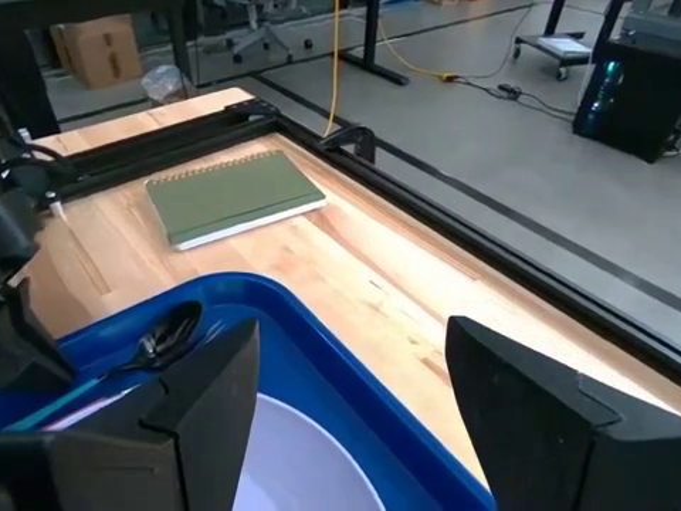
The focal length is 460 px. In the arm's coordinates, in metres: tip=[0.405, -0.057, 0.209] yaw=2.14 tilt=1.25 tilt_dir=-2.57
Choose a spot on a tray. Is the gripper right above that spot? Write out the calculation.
Tray: at (314, 376)
Going straight down, the gripper lands: below the picture
Error right in the picture ~ -0.015 m
Error up in the picture ~ 0.145 m
Picture right, in the arm's axes = (cos(yaw), sin(yaw)) = (cos(2.14), sin(2.14)) = (-0.539, 0.842)
Picture up, in the arm's axes = (-sin(yaw), cos(yaw)) = (-0.842, -0.539)
Move = error right * picture right + error up * picture up = -0.015 * (-0.539, 0.842) + 0.145 * (-0.842, -0.539) = (-0.114, -0.091) m
New position = tip + move = (0.405, -0.057) + (-0.114, -0.091) = (0.291, -0.148) m
Distance to move = sqrt((-0.114)**2 + (-0.091)**2) = 0.146 m
Lined up (within 0.02 m)? 0.146 >= 0.02, so no
